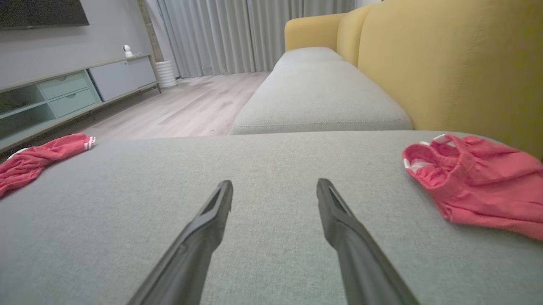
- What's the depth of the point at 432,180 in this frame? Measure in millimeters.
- Approximately 259 mm.
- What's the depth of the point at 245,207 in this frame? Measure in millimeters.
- Approximately 263 mm.
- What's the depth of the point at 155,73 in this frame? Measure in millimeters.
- Approximately 2720 mm.
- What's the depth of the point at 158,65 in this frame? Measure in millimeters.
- Approximately 2811 mm.
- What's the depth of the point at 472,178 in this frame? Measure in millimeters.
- Approximately 223 mm.
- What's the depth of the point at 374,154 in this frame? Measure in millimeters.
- Approximately 339 mm.
